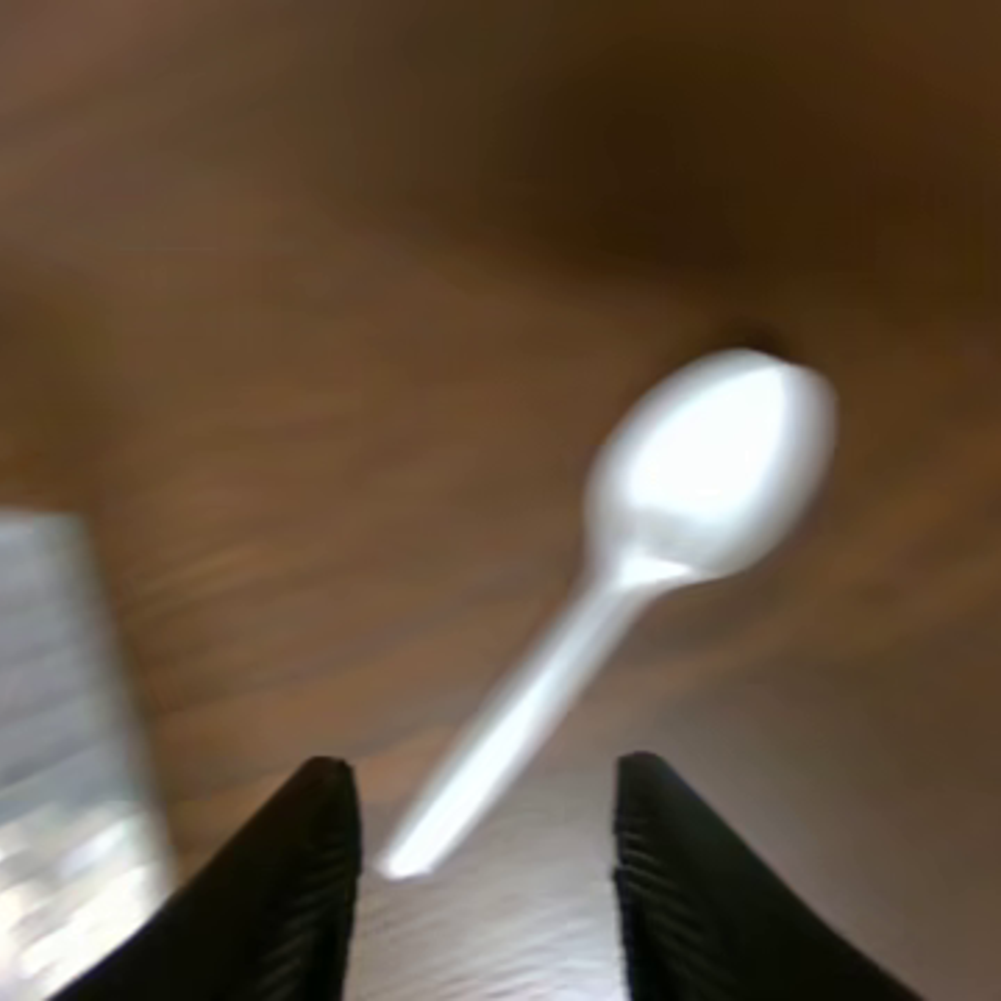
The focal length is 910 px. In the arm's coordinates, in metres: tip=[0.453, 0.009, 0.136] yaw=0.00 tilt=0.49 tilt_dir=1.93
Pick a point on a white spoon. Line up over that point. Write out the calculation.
White spoon: at (710, 462)
Spot straight below the gripper: (573, 643)
Gap right in the picture ≈ 0.035 m
Gap up in the picture ≈ 0.047 m
Picture right, in the arm's axes = (cos(yaw), sin(yaw)) = (cos(0.00), sin(0.00)) = (1.000, 0.000)
Picture up, in the arm's axes = (-sin(yaw), cos(yaw)) = (0.000, 1.000)
Move = gap right * picture right + gap up * picture up = 0.035 * (1.000, 0.000) + 0.047 * (0.000, 1.000) = (0.035, 0.047) m
Goal = tip + move = (0.453, 0.009) + (0.035, 0.047) = (0.488, 0.056) m
Distance to move = sqrt(0.035^2 + 0.047^2) = 0.059 m
Already lined up (within 0.02 m)? 0.059 >= 0.02, so no
